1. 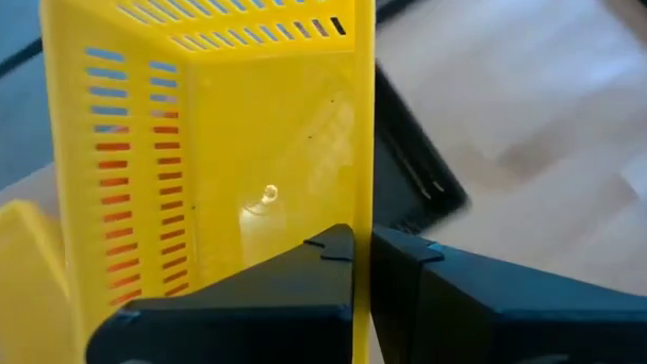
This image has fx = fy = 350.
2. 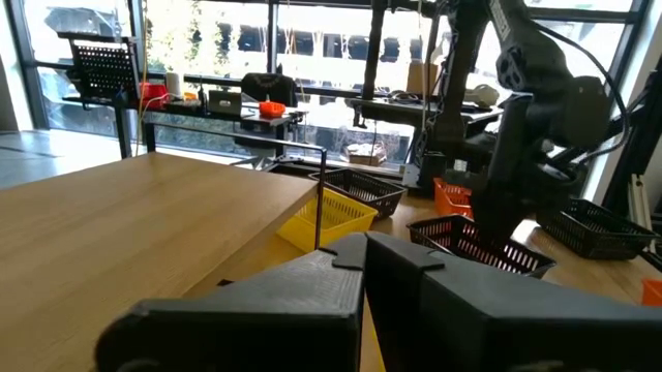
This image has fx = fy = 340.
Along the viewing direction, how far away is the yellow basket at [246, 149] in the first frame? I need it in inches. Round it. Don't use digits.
seven inches
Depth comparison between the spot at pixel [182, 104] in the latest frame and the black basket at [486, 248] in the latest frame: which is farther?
the spot at pixel [182, 104] in the latest frame
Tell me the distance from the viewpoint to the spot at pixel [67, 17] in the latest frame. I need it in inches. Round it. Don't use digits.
one hundred seventeen inches
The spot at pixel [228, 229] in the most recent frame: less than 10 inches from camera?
yes
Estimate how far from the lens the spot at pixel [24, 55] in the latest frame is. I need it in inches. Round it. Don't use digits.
one hundred twenty-three inches
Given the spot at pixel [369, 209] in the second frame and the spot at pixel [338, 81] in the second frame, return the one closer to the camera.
the spot at pixel [369, 209] in the second frame
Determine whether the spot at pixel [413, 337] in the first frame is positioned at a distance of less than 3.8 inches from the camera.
yes
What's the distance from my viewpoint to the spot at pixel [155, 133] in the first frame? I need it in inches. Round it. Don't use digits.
seven inches
